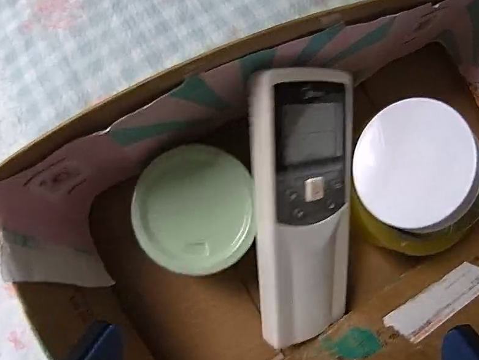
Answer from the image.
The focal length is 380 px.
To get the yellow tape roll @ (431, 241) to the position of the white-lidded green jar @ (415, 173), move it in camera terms 23 mm left, 36 mm up and 35 mm back.
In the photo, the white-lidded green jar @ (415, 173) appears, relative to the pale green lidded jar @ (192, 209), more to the right.
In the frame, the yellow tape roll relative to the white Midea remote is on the right.
